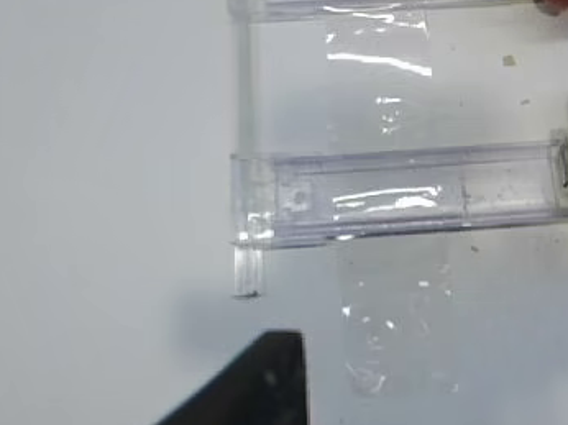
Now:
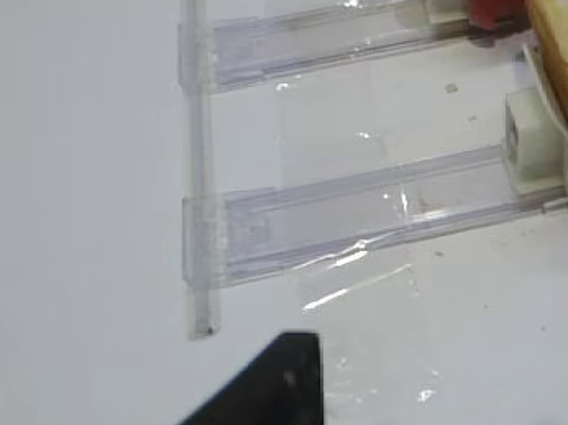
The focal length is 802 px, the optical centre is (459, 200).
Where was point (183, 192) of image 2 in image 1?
[230, 143]
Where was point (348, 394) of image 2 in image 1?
[377, 377]
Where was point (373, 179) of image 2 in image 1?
[419, 156]
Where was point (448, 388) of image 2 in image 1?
[467, 385]
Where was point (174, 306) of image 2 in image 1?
[221, 262]
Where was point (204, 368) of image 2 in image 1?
[248, 330]
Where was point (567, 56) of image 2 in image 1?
out of view
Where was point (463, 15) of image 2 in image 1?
out of view
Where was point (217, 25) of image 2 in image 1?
out of view
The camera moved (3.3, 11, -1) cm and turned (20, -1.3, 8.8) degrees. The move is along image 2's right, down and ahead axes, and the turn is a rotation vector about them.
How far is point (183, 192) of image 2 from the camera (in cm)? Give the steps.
Match in image 1: (230, 143)
Lens distortion: small
Corrected for the turn = (230, 143) rotated by (-20, 1.3, -8.8) degrees = (256, 464)
Parallax in y = 464 - 192 = 272 px
Pixels from centre = 464 - 200 = 264 px
Depth = (focal length · move down - pixels from centre · move ahead) / parallax = (802 · 11 - 264 · (-1)) / 272 = (8822 - (-264)) / 272 = 9086 / 272 = 33.4 cm
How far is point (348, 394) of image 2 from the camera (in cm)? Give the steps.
Match in image 1: (377, 377)
Lens distortion: small
Corrected for the turn = (377, 377) rotated by (-20, 1.3, -8.8) degrees = (440, 720)
Parallax in y = 720 - 394 = 326 px
Pixels from centre = 720 - 200 = 520 px
Depth = (focal length · move down - pixels from centre · move ahead) / parallax = (802 · 11 - 520 · (-1)) / 326 = (8822 - (-520)) / 326 = 9342 / 326 = 28.7 cm
